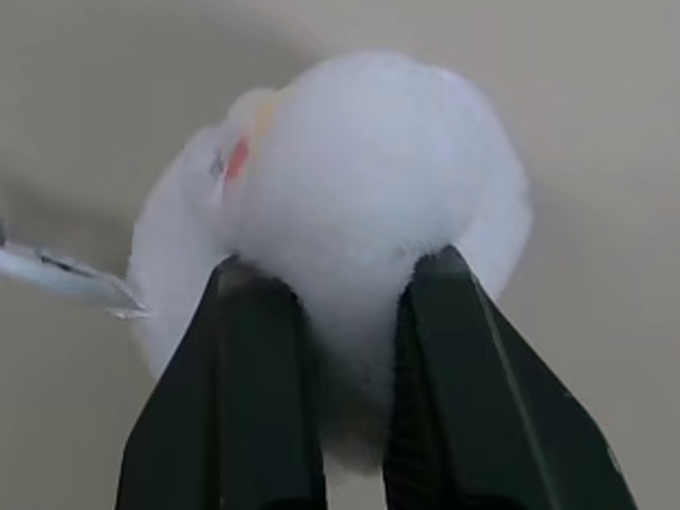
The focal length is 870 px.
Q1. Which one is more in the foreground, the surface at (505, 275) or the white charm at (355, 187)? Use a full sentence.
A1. Between the surface at (505, 275) and the white charm at (355, 187), the one that comes first in depth is the white charm at (355, 187).

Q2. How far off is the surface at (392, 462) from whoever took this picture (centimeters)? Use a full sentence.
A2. The surface at (392, 462) appears at a camera distance of 8.2 cm.

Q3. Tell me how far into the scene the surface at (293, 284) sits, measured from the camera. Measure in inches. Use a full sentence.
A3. The z-distance from the camera to the surface at (293, 284) is 3.2 in.

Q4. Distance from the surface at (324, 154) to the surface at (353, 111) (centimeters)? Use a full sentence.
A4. From the surface at (353, 111) to the surface at (324, 154) it is 0.6 cm.

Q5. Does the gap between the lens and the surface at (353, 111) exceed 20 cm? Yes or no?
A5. No

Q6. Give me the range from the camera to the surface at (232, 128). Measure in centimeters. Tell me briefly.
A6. The surface at (232, 128) is at a depth of 9.8 cm.

